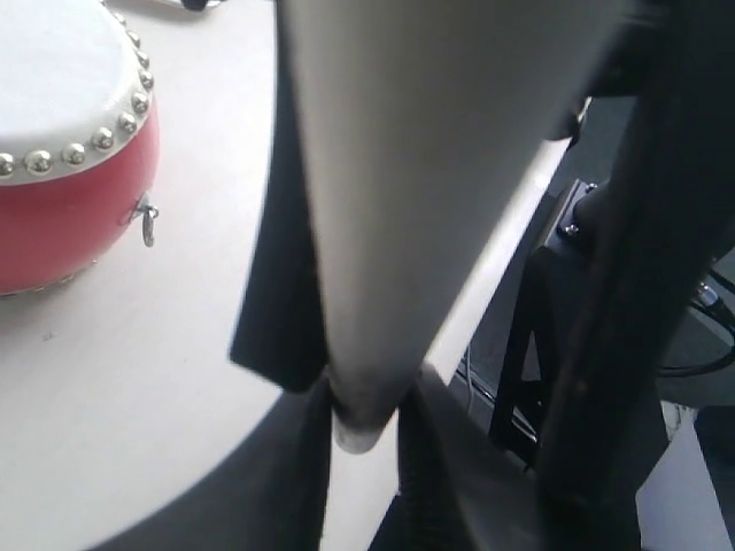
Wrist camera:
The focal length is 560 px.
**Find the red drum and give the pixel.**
63,195

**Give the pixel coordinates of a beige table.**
139,414

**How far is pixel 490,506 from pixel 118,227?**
around 226 mm

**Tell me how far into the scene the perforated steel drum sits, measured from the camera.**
The camera can't see the perforated steel drum from here.

